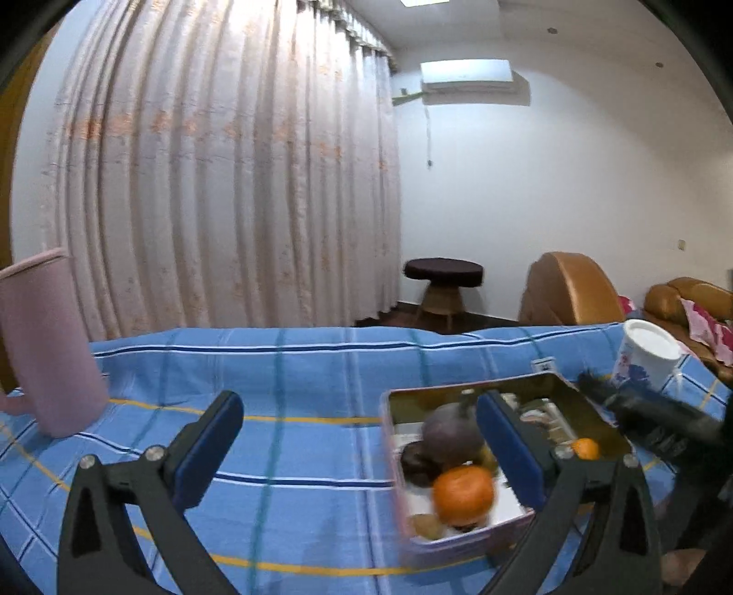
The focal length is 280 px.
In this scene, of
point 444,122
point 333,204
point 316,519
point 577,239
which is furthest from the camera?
point 444,122

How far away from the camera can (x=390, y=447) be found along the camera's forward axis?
18.3cm

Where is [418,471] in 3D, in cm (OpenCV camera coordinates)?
(4.5, 11.9, 18.4)

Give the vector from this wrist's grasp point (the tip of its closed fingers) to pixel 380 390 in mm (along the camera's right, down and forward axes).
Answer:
(22, 45, 151)

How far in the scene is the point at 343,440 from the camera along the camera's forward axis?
246mm

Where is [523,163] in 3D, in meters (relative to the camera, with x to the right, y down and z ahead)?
(1.378, -1.251, 1.803)

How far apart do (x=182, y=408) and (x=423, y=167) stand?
2522 mm

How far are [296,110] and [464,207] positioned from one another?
1.610 meters

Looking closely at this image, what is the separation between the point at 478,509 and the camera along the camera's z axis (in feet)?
0.451

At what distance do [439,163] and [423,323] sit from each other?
141.1 centimetres

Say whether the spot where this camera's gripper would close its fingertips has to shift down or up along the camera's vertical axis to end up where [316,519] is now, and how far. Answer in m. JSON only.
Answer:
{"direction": "down", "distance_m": 0.116}

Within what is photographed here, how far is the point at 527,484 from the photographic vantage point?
0.061m

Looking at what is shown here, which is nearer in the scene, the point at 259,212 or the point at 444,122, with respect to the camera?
the point at 259,212

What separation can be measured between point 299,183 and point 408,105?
1627 millimetres

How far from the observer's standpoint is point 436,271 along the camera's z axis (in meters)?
1.865

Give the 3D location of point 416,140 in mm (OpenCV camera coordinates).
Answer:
(517, -1549, 2141)

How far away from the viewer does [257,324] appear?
1290mm

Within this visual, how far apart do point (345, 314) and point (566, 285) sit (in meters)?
1.404

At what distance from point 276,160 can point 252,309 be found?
0.711 metres

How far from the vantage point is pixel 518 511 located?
0.149 meters

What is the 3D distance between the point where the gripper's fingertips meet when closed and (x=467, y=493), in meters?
0.111

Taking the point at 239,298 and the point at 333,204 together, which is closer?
the point at 239,298

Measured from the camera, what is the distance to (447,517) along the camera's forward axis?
145mm

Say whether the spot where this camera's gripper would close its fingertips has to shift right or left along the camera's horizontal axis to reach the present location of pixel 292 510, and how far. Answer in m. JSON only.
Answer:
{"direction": "left", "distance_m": 0.050}

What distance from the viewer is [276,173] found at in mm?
1144

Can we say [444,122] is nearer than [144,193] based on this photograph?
No

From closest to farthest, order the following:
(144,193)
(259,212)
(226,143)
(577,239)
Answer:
(144,193)
(226,143)
(259,212)
(577,239)
